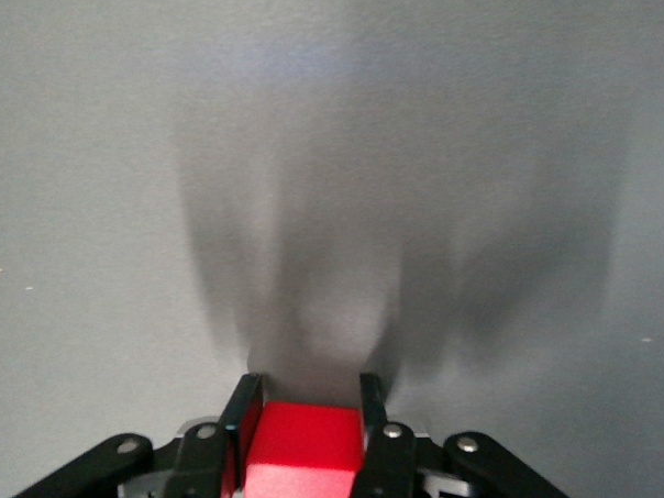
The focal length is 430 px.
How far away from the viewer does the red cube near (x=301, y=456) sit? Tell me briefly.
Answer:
Looking through the camera, the red cube near (x=301, y=456) is about 12.1 cm away.
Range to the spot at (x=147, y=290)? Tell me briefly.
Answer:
The range from the camera to the spot at (x=147, y=290) is 15.1 cm.
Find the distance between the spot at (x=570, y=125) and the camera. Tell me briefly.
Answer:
In this image, the depth of the spot at (x=570, y=125) is roughly 12.7 cm.
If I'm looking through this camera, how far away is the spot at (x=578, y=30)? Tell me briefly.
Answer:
The camera sees the spot at (x=578, y=30) at a depth of 12.0 cm.
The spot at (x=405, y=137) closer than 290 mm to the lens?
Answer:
Yes.
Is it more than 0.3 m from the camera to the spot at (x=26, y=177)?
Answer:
No.
